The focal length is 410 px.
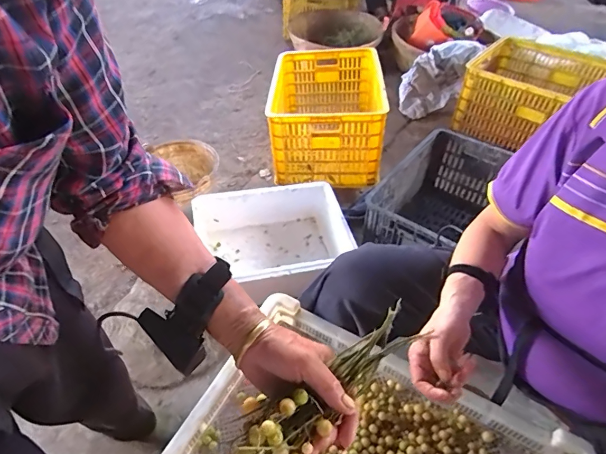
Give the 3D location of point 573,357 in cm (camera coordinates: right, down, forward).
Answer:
(39.1, 19.0, 62.8)

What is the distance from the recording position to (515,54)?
198.1 cm

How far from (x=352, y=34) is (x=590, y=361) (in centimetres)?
229.7

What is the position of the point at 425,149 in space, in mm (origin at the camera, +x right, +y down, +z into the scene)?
(439, -282, 1521)

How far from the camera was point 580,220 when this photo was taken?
1.895 ft

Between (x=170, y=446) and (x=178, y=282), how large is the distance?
0.450m

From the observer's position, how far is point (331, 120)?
4.612 ft

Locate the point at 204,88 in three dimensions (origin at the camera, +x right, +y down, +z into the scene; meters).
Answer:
(-0.571, -0.797, 2.320)

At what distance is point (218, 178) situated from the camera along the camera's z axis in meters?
1.688

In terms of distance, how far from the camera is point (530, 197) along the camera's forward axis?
2.158 ft

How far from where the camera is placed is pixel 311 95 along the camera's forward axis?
1.938 m

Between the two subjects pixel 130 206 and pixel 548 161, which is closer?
pixel 130 206

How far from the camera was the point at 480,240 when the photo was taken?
737mm

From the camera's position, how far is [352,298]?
0.769 m

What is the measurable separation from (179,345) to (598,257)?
0.548 meters

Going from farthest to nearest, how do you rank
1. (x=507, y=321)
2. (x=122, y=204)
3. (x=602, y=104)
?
1. (x=507, y=321)
2. (x=602, y=104)
3. (x=122, y=204)

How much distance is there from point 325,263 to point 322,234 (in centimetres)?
27.3

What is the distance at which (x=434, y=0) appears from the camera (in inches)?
90.17

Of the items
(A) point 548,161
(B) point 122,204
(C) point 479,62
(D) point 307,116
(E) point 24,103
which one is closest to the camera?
(E) point 24,103

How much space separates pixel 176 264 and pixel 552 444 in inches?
25.75

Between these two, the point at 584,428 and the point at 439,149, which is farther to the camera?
the point at 439,149

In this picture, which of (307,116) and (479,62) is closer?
(307,116)

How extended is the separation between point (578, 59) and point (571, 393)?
165.4 centimetres
